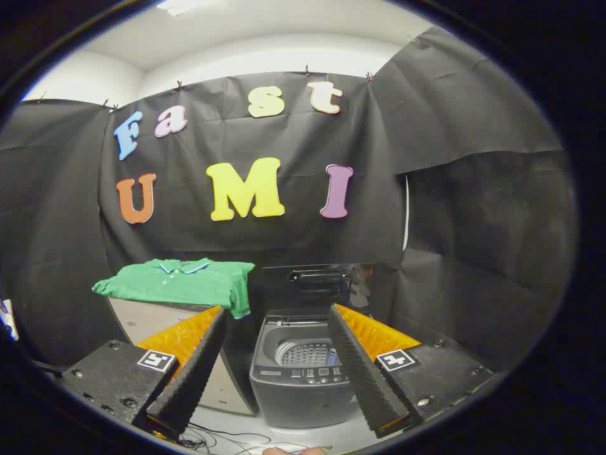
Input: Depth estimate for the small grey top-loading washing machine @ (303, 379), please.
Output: 35.4 cm.
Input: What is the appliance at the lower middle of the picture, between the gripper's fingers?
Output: It is a top-loading washing machine with its lid open.
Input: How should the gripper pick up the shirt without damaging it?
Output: Pinch the fabric gently and lift slowly.
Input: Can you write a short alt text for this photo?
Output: A robot gripper faces a green polo shirt and an open washing machine, with colourful letters on a black curtain behind.
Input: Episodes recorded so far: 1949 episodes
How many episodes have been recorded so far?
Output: So far, 1949 episodes have been recorded.
